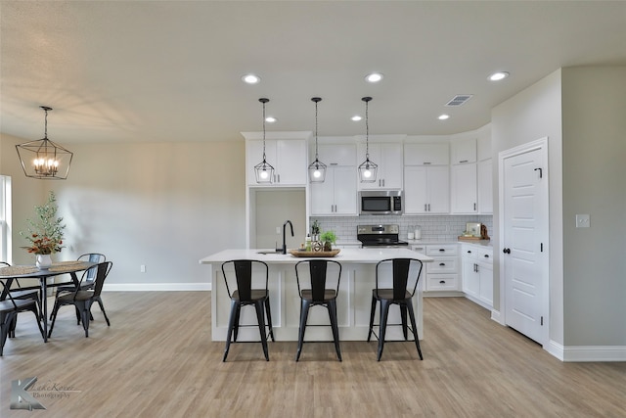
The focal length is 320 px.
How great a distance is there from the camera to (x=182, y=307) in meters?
4.88

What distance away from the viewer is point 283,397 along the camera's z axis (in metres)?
2.46

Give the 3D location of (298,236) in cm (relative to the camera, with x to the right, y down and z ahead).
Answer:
(-27, 53, 611)

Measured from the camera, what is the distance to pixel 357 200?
18.9 feet

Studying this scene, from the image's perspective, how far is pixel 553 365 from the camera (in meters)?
2.93

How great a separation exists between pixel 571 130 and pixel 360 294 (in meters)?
2.61

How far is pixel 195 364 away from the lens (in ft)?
9.93

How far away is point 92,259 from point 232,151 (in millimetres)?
2870

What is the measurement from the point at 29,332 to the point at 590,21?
21.1ft

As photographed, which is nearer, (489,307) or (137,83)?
(137,83)

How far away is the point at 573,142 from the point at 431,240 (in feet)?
10.4

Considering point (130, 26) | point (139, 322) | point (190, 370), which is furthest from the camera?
point (139, 322)

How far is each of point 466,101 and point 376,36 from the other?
2051 millimetres

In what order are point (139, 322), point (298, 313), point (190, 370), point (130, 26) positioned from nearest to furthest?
point (130, 26)
point (190, 370)
point (298, 313)
point (139, 322)

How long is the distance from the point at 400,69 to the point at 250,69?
1423 mm

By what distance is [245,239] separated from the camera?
580 centimetres

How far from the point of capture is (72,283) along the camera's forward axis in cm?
431

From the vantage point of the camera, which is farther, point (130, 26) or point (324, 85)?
point (324, 85)

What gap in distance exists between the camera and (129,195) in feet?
19.8

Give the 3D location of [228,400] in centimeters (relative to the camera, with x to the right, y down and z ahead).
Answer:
(-65, 147, 243)

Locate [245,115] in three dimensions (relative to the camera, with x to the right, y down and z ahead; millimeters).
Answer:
(-928, -1300, 4387)

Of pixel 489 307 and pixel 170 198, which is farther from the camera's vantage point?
pixel 170 198

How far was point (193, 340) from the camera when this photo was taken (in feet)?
11.8
